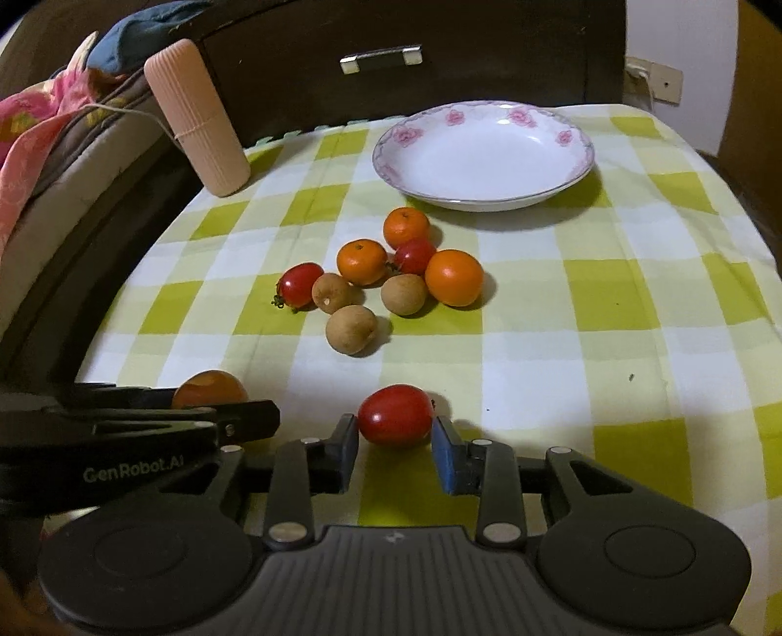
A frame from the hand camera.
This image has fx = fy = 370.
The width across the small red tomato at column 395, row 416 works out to 3.0 centimeters.
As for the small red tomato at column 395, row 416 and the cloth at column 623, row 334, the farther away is the cloth.
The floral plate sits 29.8 centimeters from the camera.
